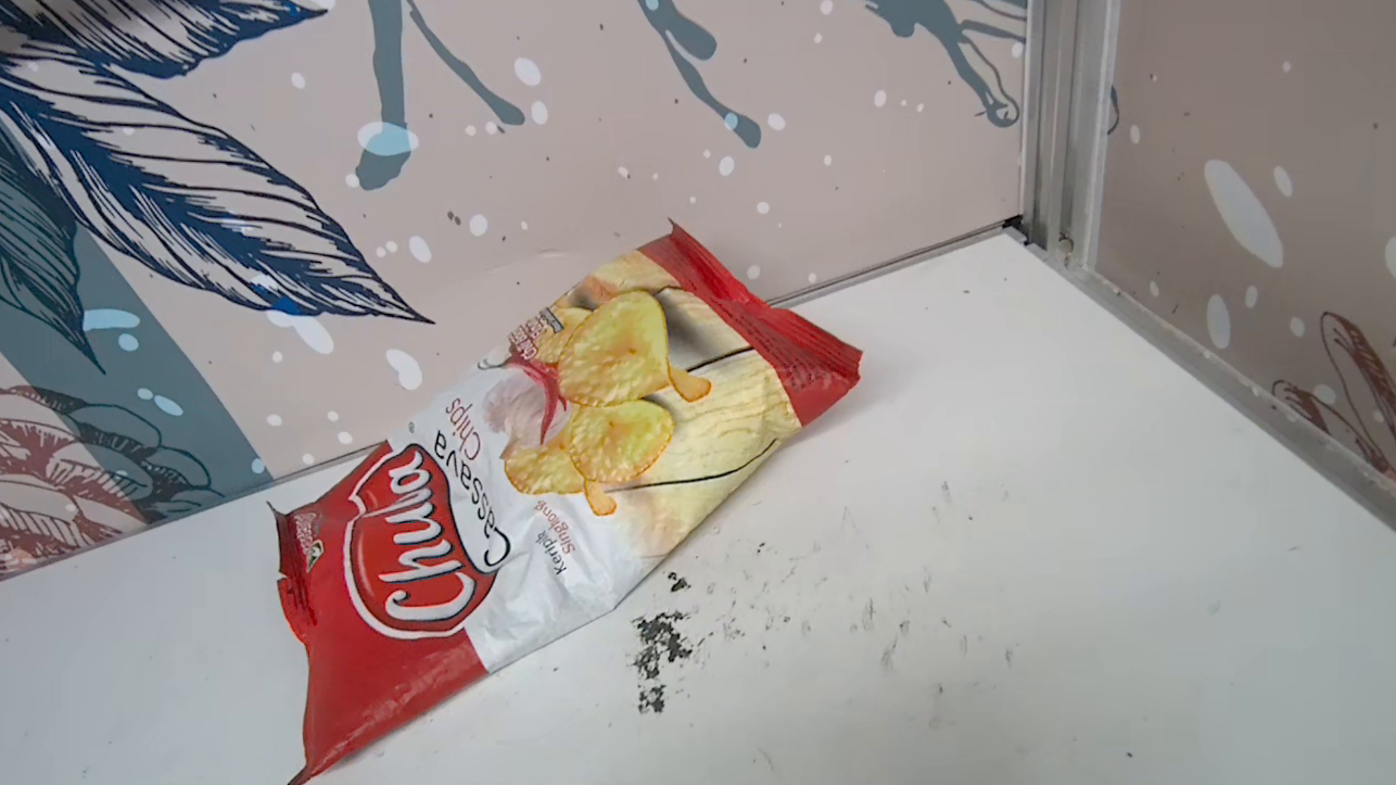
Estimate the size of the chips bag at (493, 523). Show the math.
True span ~ 25.7 cm
Edge pixels: (310, 669), (769, 306)
Span in pixels = sqrt((769 - 310)**2 + (669 - 306)**2) = 585 px
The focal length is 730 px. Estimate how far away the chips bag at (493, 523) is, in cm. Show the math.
Depth = focal length * true span / span in pixels = 730 * 25.7 / 585 = 32.1 cm
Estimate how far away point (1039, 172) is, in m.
0.500
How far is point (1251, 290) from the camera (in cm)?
38.9
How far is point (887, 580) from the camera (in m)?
0.309
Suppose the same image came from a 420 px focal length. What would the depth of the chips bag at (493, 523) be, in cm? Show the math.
Depth = focal length * true span / span in pixels = 420 * 25.7 / 585 = 18.5 cm
